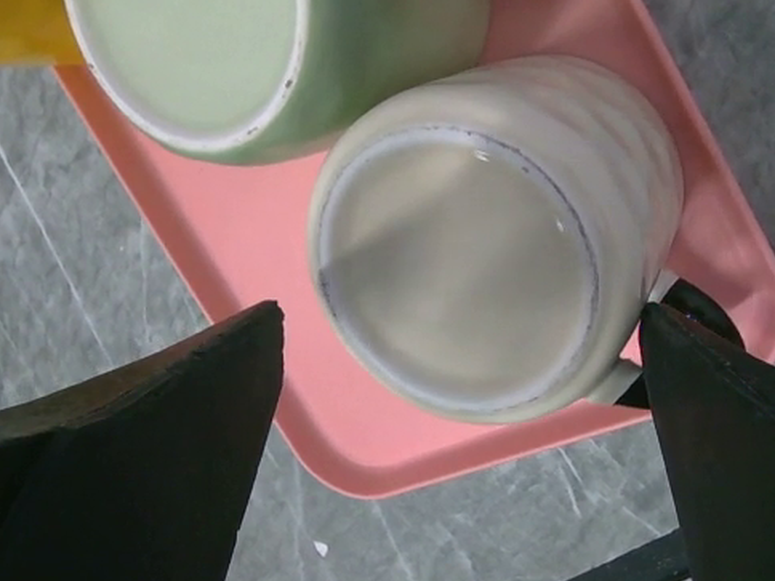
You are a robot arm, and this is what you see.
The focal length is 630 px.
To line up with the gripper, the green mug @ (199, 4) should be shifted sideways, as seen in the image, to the right.
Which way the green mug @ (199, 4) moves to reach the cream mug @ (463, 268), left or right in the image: right.
